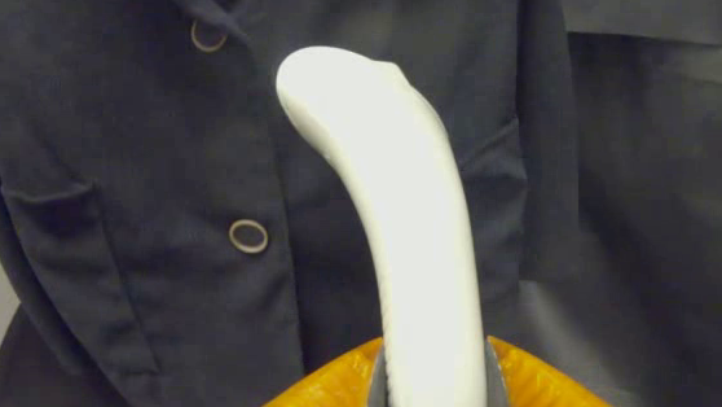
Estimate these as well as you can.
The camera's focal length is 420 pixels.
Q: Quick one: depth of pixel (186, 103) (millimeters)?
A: Roughly 173 millimeters.
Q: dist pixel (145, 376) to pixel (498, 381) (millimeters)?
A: Roughly 237 millimeters.
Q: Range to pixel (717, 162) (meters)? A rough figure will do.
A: Roughly 0.32 meters.
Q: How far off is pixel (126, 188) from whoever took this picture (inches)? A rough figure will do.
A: Roughly 7 inches.
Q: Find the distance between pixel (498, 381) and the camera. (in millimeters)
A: Roughly 105 millimeters.
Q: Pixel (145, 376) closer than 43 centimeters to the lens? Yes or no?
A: Yes.
